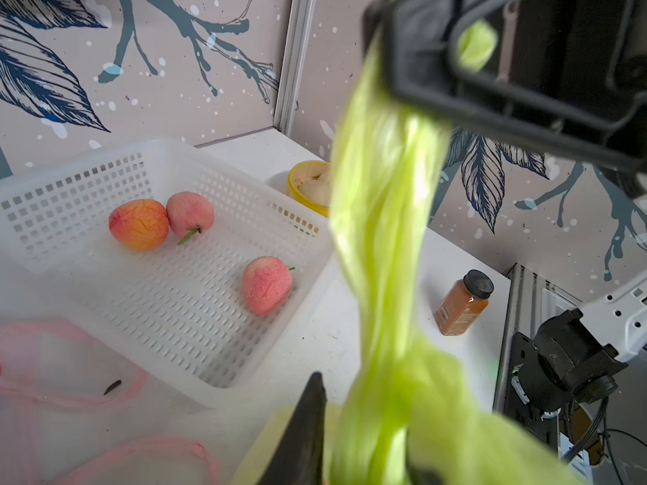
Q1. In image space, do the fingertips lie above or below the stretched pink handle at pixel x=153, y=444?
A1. above

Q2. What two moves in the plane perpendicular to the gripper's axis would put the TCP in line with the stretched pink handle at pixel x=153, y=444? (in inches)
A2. left: 7.4 in, then down: 8.9 in

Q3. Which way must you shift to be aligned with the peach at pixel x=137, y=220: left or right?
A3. left

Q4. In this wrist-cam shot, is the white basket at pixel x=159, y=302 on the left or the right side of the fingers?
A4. left

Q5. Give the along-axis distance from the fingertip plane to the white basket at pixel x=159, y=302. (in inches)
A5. 9.1 in

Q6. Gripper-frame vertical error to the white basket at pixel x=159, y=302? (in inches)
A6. down: 7.1 in

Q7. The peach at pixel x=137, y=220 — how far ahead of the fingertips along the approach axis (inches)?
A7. 11.2 in

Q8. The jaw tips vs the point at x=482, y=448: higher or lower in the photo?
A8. higher

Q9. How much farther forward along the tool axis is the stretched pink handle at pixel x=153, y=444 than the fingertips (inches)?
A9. 3.9 in

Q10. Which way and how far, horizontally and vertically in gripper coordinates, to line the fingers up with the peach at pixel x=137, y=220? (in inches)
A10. left: 11.0 in, then down: 3.9 in

